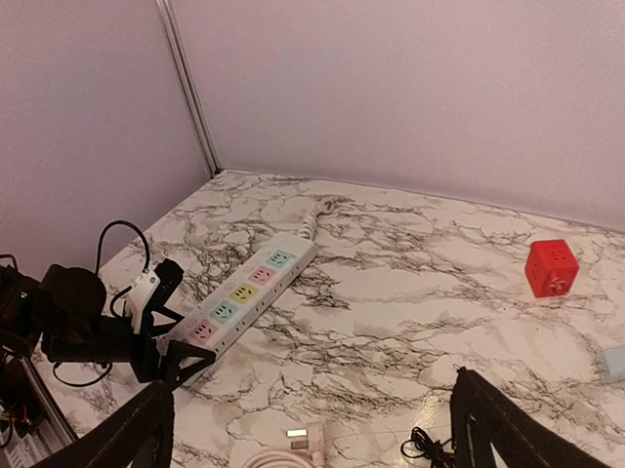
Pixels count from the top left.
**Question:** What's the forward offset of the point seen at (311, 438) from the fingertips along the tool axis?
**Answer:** ~0.112 m

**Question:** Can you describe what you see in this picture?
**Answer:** A black robot arm is on the left of a marble-patterned table that holds a long white strip with coloured squares, a cube, a white cable and a few other small items.

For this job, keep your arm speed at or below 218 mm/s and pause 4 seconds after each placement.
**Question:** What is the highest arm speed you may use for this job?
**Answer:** 218 mm/s

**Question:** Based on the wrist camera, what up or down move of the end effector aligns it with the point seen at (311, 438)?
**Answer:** Down: 0.226 m

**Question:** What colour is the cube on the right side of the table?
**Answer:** The cube is red.

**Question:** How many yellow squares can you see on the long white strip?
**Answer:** There is one yellow square.

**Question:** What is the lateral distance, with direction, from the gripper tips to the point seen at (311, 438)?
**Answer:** Right: 0.006 m

